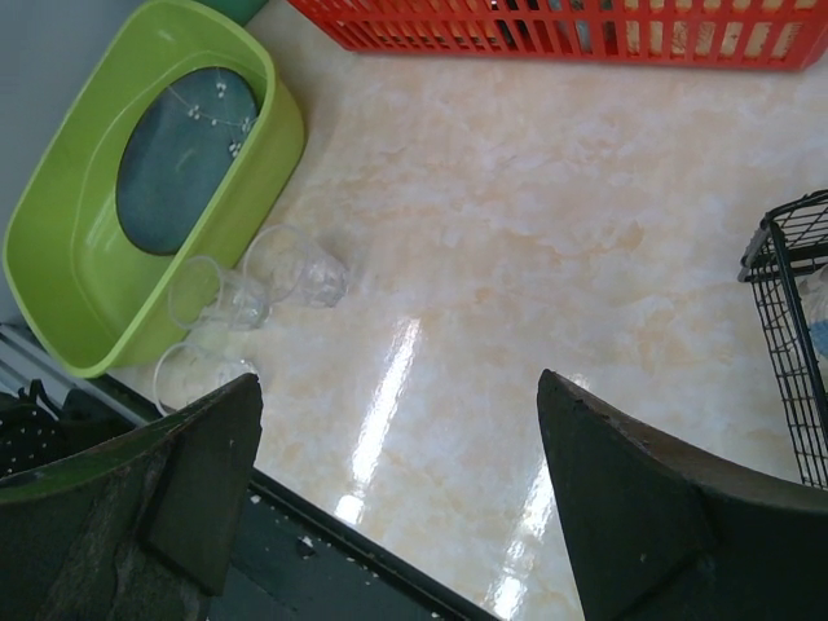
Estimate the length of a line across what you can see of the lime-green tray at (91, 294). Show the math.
True span: about 35.4 cm
Edges: (49, 349), (249, 35)
Apparent span = sqrt((249 - 49)^2 + (349 - 35)^2) = 372 px
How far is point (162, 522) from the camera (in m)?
0.09
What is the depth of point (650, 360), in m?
0.33
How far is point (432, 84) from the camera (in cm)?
44.5
